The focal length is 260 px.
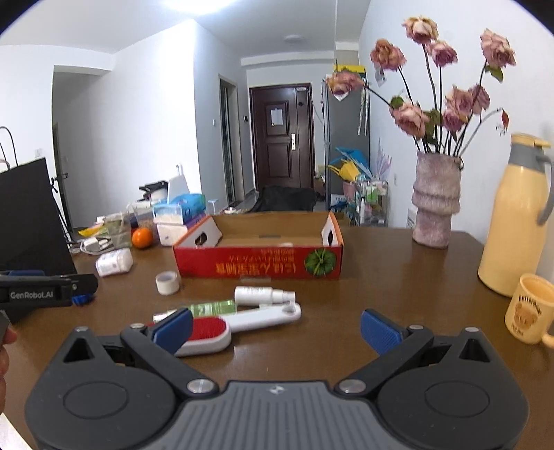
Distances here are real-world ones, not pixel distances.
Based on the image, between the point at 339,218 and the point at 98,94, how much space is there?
3.746 metres

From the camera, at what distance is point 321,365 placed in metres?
0.291

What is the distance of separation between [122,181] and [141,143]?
2.130 ft

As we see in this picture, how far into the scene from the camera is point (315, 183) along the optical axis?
4.514 meters

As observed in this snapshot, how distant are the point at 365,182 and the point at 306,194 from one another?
53.8 cm

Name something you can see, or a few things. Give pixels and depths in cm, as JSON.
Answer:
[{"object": "lint brush", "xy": [208, 332], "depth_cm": 31.6}]

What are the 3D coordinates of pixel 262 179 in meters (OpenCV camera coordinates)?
(-0.314, -1.391, 4.957)

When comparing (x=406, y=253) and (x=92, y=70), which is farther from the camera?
(x=92, y=70)

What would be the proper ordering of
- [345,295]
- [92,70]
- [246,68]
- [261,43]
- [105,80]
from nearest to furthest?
[345,295], [92,70], [105,80], [261,43], [246,68]

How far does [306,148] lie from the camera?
4.557m

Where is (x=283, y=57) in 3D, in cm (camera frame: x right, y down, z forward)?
(8.6, -342.2, 364.0)

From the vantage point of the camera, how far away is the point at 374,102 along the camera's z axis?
2330mm

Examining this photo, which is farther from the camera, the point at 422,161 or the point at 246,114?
the point at 246,114

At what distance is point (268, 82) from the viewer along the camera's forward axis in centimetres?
411.0

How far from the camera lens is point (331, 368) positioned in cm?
28.5

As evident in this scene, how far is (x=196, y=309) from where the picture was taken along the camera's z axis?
35.9 centimetres

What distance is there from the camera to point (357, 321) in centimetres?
36.3

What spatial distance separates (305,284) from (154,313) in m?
0.277
